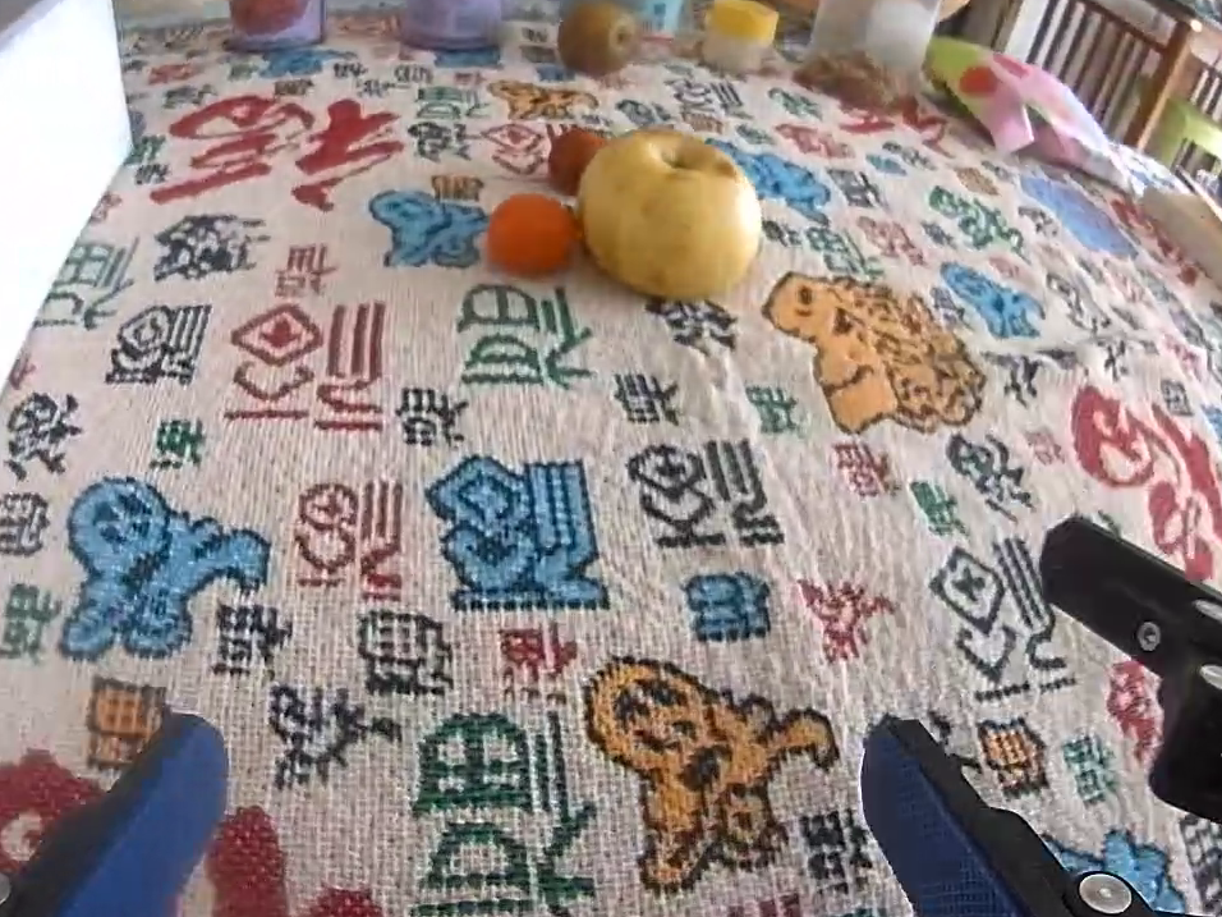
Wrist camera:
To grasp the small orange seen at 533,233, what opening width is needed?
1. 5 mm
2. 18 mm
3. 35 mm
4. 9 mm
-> 3
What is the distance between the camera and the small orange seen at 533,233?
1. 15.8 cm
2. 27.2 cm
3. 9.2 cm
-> 2
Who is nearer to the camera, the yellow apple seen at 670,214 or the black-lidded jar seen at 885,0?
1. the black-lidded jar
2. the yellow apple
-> 2
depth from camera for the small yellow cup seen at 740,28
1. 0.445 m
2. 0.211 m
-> 1
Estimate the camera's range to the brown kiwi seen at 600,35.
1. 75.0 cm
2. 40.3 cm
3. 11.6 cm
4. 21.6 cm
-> 2
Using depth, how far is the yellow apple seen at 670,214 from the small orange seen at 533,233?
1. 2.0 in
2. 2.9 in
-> 1
